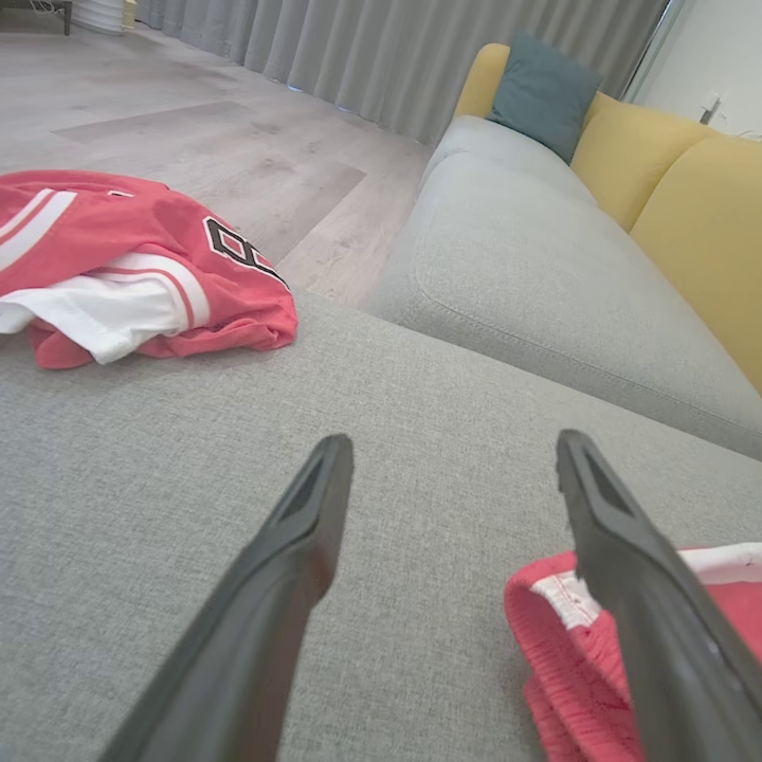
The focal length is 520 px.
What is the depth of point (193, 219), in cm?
31.8
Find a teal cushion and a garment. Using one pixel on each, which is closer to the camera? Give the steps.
Teal cushion: at (548, 86), depth ≈ 240.6 cm
Garment: at (83, 255), depth ≈ 27.2 cm
Compare the depths: 27.2 < 240.6
Answer: garment
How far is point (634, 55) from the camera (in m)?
3.139
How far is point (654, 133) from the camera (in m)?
1.637
